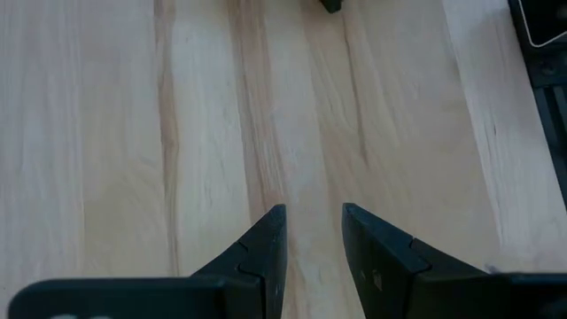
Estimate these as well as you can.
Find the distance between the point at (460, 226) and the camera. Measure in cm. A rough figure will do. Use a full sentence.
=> The range from the camera to the point at (460, 226) is 17cm.
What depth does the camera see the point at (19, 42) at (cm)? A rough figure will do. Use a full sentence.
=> Along the camera's viewing axis, the point at (19, 42) is 18cm out.
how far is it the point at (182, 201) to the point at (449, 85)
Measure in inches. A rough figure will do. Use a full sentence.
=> The direct distance between the point at (182, 201) and the point at (449, 85) works out to 7in.
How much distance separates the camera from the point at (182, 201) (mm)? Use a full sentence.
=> The estimated depth of the point at (182, 201) from the camera is 164mm.
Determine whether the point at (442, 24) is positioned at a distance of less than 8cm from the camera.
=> no
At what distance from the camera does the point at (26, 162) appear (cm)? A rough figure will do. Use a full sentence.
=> In this image, the depth of the point at (26, 162) is roughly 16cm.
